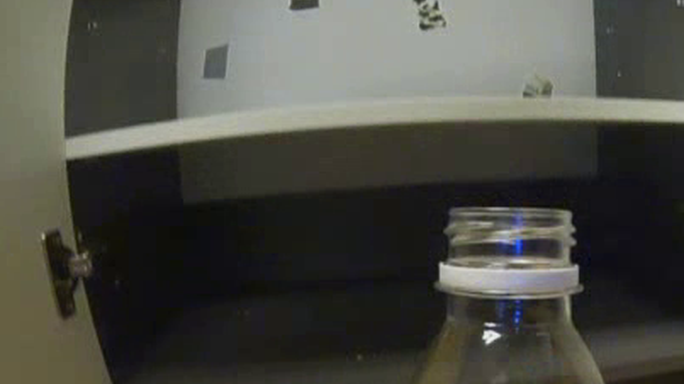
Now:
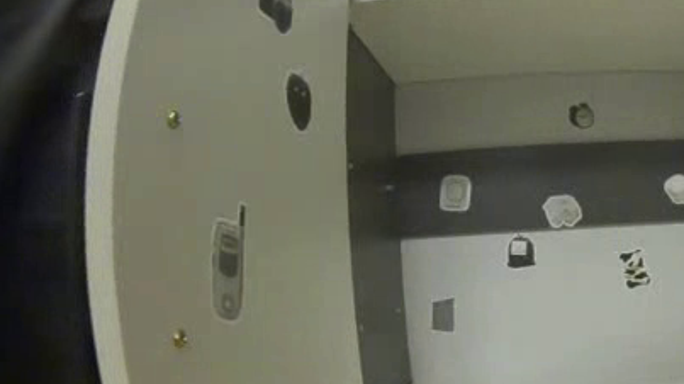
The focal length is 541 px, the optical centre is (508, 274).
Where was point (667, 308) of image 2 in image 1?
[465, 52]
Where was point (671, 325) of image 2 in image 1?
[469, 69]
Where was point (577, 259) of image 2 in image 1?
[367, 2]
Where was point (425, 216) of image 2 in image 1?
out of view
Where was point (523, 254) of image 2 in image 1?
out of view
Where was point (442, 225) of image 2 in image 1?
out of view
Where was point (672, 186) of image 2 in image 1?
out of view
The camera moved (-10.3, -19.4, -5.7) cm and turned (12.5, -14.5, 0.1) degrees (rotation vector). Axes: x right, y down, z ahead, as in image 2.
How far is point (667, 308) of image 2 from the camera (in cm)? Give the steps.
Same point in image 1: (465, 52)
Lens distortion: too large to triangulate
Estimated depth ≈ 67.7 cm
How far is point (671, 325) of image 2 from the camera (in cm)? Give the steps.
Same point in image 1: (469, 69)
Lens distortion: too large to triangulate
Estimated depth ≈ 67.8 cm
